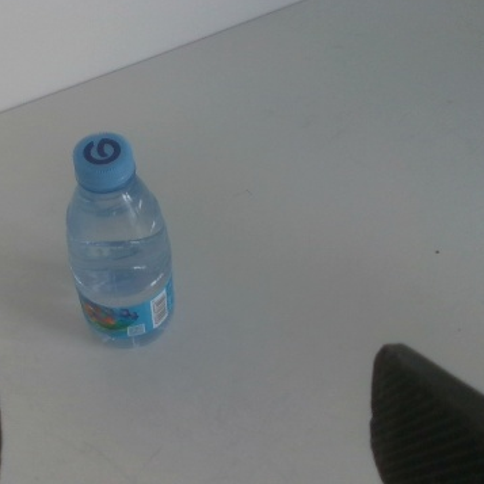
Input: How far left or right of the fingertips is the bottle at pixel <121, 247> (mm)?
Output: 34 millimetres to the left, more or less.
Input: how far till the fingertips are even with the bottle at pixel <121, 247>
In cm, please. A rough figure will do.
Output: 23 centimetres forward.
